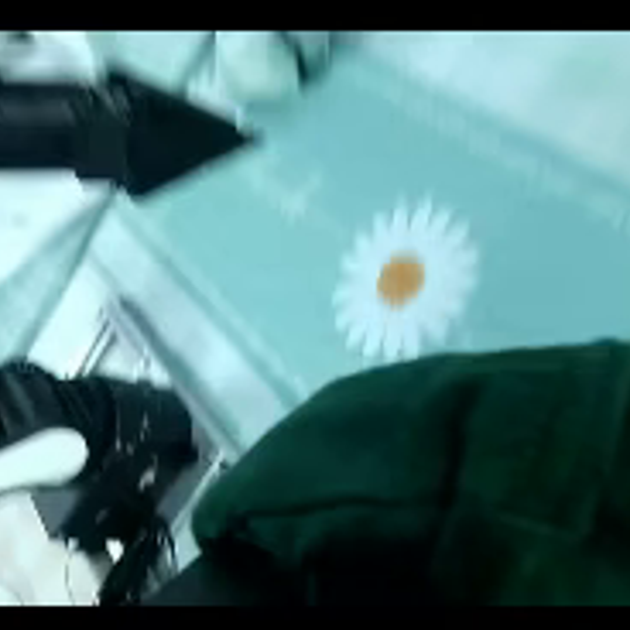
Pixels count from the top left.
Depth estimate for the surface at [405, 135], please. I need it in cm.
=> 57.9
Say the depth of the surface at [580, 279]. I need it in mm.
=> 463
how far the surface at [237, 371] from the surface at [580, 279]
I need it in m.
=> 0.282
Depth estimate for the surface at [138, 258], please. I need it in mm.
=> 772
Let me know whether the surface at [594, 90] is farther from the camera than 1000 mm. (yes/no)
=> no
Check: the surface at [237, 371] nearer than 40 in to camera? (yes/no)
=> yes
